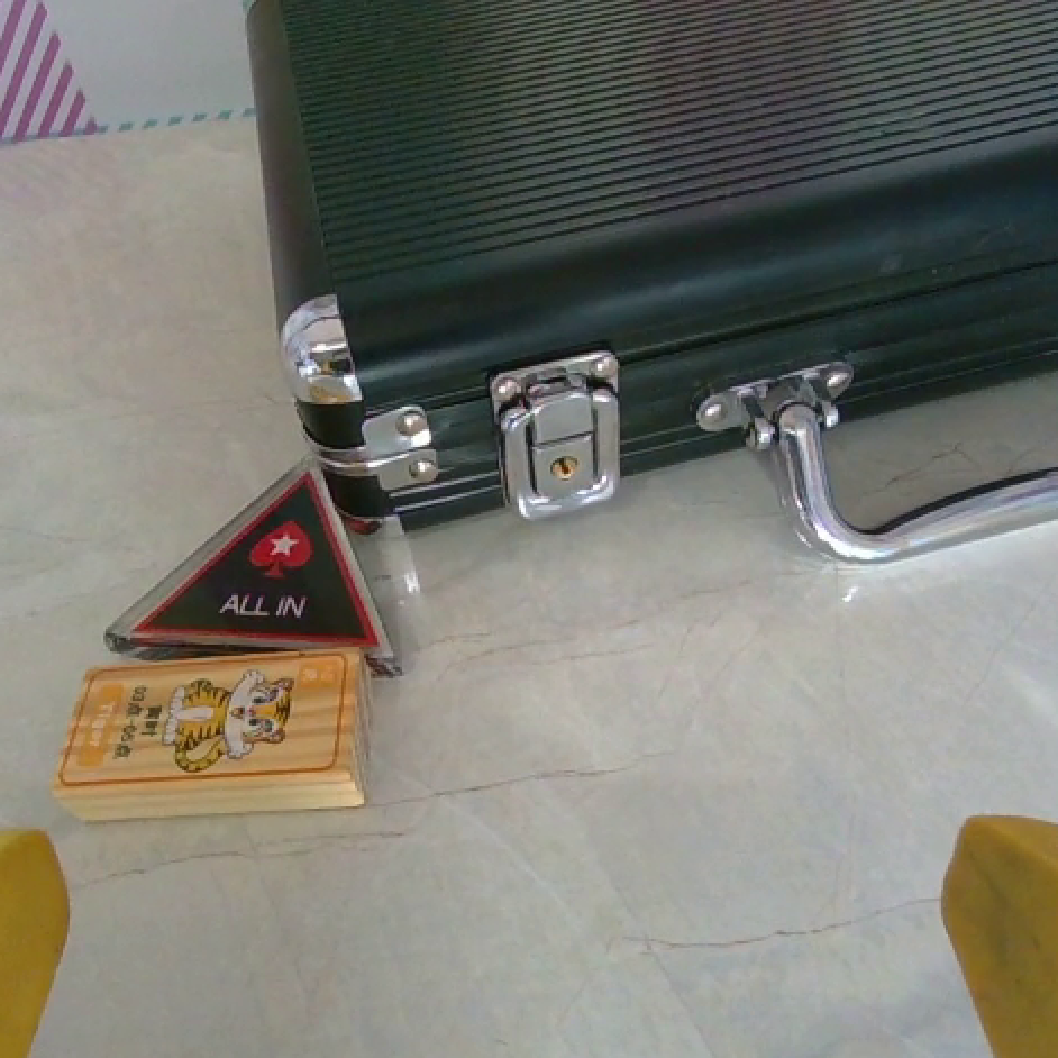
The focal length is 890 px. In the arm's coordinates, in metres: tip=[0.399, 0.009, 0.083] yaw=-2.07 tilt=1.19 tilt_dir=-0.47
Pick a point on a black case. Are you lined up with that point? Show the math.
Black case: at (726, 205)
Spot straight below the gripper: (545, 1037)
Offset right in the picture ~ 0.048 m
Offset up in the picture ~ 0.134 m
Picture right, in the arm's axes = (cos(yaw), sin(yaw)) = (cos(-2.07), sin(-2.07)) = (-0.479, -0.878)
Picture up, in the arm's axes = (-sin(yaw), cos(yaw)) = (0.878, -0.479)
Move = offset right * picture right + offset up * picture up = 0.048 * (-0.479, -0.878) + 0.134 * (0.878, -0.479) = (0.095, -0.106) m
New position = tip + move = (0.399, 0.009) + (0.095, -0.106) = (0.494, -0.097) m
Length of the move = sqrt(0.095**2 + (-0.106)**2) = 0.142 m
Lined up (within 0.02 m)? 0.142 >= 0.02, so no
